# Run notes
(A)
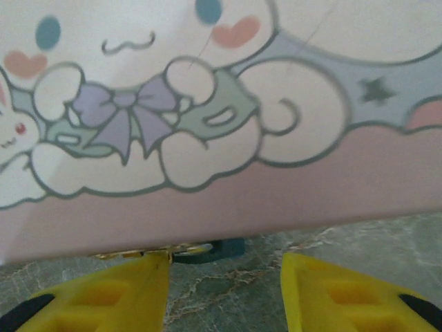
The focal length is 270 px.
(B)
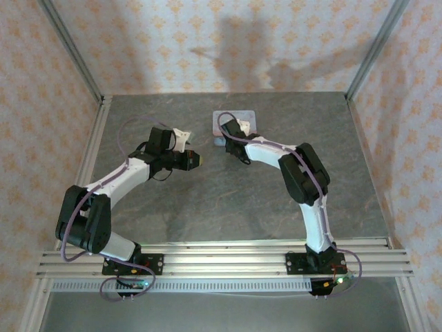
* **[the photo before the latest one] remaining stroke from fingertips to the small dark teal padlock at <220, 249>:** 0.6 inches.
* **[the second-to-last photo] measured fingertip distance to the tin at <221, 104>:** 2.5 inches.
